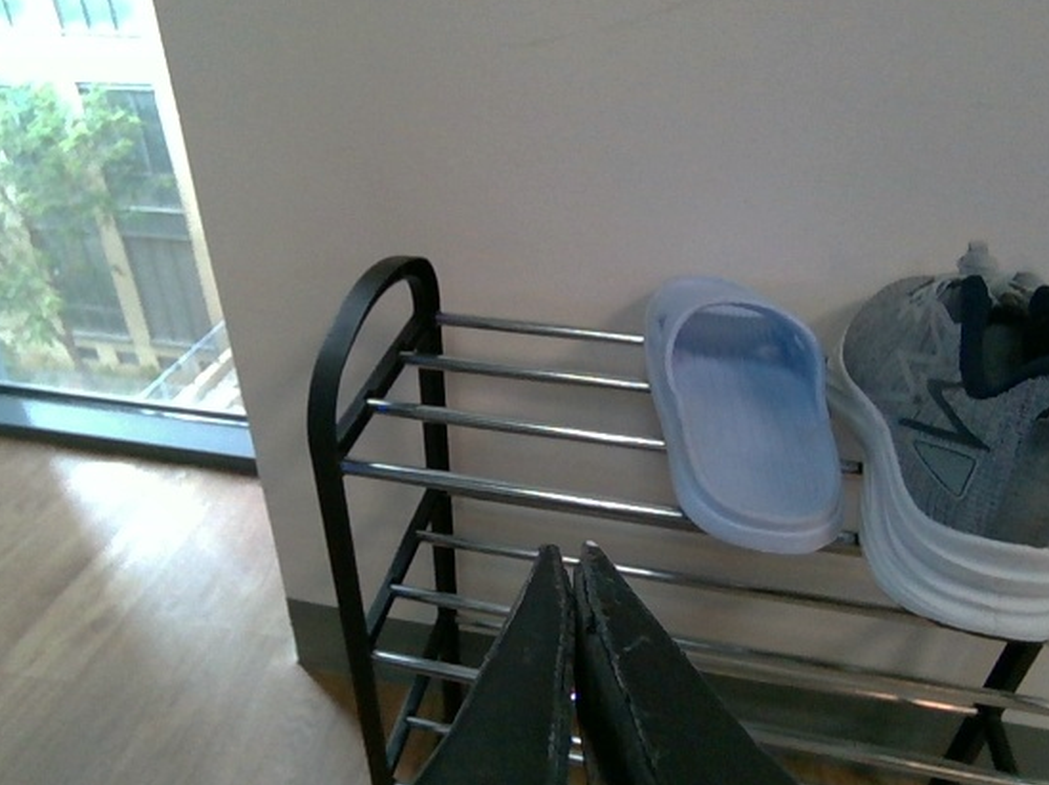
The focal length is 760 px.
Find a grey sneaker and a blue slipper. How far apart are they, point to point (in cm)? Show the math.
Grey sneaker: at (967, 444), depth: about 29.0 cm
Blue slipper: at (746, 419), depth: about 40.7 cm
Offset across the image: about 5.0 cm
Depth offset = 40.7 - 29.0 = 11.7 cm
Total distance = sqrt(offset across the image^2 + depth offset^2) = sqrt(5.0^2 + 11.7^2) = 12.7 cm
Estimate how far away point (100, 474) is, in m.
1.292
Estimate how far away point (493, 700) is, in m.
0.070
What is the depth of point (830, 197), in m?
0.472
